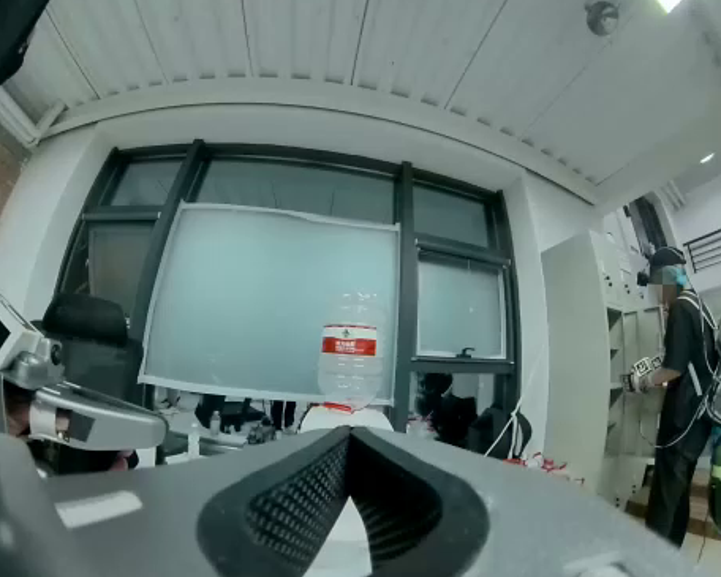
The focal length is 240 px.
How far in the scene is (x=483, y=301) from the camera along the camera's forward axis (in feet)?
5.45

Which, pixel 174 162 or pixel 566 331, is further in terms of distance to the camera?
pixel 174 162

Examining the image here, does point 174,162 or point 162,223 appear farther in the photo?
point 174,162

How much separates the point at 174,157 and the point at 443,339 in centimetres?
251.5

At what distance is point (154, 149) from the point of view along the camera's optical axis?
4.811ft

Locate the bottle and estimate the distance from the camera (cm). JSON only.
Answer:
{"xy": [348, 350], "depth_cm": 75.7}

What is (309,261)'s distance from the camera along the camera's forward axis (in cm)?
149.3

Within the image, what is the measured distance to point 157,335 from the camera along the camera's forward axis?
3.895 feet

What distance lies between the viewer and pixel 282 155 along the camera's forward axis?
66.12 inches

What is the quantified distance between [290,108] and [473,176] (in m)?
1.49

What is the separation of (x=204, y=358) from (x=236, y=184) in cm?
125.6

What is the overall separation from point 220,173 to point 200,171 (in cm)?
16.4

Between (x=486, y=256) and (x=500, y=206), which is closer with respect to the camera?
(x=486, y=256)

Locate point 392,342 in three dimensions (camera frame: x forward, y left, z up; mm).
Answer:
(1462, -204, -333)

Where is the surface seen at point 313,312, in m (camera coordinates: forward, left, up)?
(1.421, 0.282, -0.141)

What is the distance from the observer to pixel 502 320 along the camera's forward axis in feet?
5.39

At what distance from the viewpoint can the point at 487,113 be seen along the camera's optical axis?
1507mm

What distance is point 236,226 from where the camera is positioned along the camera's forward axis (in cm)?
145.9
